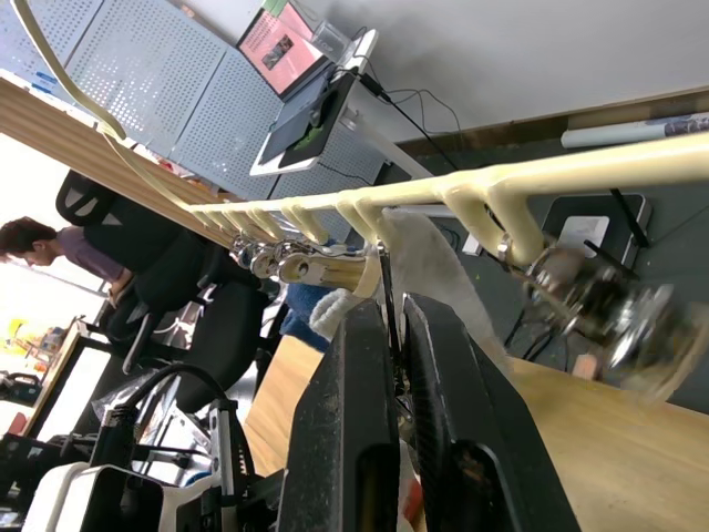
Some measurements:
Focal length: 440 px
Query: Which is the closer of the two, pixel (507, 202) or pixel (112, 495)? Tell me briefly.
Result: It looks like pixel (507, 202) is nearer.
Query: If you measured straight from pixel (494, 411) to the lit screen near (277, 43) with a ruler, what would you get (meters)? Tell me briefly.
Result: My estimate is 1.395 m.
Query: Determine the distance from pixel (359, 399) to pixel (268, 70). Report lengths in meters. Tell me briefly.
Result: Roughly 1.471 m.
